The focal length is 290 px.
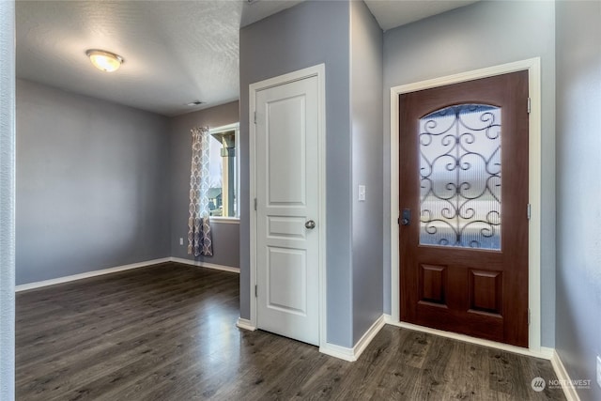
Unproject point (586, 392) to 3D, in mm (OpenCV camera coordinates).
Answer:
(1455, 975, 1468)

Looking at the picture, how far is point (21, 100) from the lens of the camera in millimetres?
3764

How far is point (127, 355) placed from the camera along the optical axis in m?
2.17

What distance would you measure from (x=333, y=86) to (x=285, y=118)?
47 cm

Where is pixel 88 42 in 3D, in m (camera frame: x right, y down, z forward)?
(-2.13, -1.59, 2.91)

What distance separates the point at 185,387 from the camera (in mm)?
1796

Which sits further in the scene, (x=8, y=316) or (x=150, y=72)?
(x=150, y=72)

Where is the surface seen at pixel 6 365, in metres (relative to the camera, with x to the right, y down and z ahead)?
(-0.62, 0.35, 0.61)

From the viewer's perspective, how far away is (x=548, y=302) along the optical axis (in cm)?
207

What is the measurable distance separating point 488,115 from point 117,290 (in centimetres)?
453

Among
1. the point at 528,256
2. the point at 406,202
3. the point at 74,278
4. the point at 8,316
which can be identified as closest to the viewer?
the point at 8,316

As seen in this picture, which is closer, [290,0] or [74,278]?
[290,0]

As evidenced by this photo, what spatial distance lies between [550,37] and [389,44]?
3.87 feet

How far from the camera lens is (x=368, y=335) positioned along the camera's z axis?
2350 mm

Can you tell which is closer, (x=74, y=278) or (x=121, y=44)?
(x=121, y=44)

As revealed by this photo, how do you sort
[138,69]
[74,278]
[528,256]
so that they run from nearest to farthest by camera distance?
[528,256]
[138,69]
[74,278]

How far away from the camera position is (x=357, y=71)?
2.18 meters

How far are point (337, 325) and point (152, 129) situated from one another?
488cm

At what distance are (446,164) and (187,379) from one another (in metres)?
2.51

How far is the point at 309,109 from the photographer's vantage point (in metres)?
2.26

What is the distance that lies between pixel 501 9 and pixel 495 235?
5.73 ft

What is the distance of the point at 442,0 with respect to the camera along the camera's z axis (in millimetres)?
2297

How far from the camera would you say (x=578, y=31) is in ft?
5.25
